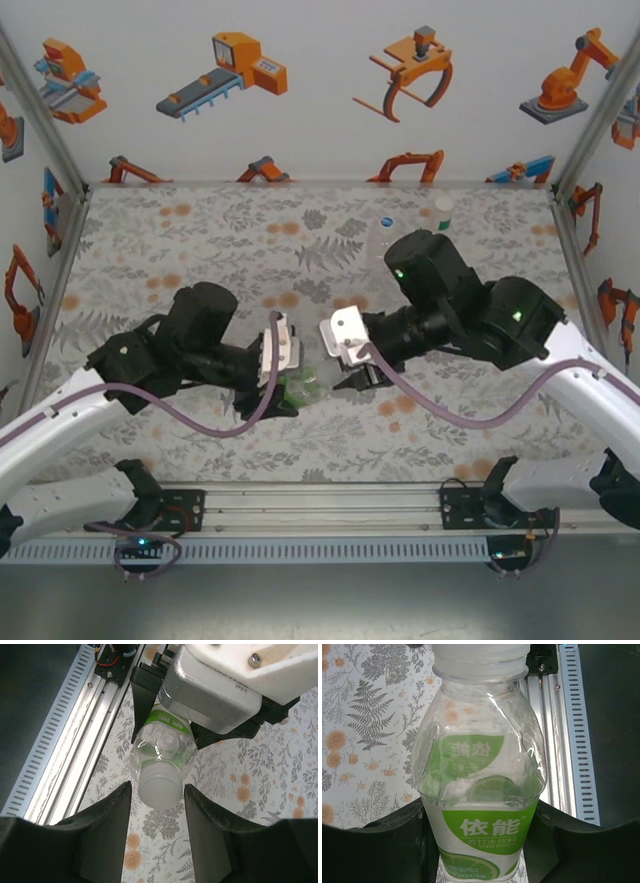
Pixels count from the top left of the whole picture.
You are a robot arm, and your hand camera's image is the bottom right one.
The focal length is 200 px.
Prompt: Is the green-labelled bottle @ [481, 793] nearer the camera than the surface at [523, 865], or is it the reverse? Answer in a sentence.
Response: Of the two, the green-labelled bottle @ [481, 793] and the surface at [523, 865], the one nearest the camera is the green-labelled bottle @ [481, 793].

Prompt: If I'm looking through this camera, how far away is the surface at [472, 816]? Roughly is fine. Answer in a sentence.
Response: The surface at [472, 816] lies at roughly 8 cm from the camera.

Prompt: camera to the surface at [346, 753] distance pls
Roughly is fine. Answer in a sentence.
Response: Looking through the camera, the surface at [346, 753] is about 38 cm away.

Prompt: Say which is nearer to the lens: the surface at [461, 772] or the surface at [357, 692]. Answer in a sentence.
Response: Out of the surface at [461, 772] and the surface at [357, 692], closest to the camera is the surface at [461, 772].

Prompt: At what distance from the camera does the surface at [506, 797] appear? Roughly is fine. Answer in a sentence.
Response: In camera coordinates, the surface at [506, 797] has a depth of 8 cm.

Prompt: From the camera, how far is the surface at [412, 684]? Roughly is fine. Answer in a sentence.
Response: The depth of the surface at [412, 684] is 41 cm.

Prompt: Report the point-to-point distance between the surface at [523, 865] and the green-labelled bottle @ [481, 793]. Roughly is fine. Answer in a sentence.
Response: The vector from the surface at [523, 865] to the green-labelled bottle @ [481, 793] has a length of 32 cm.

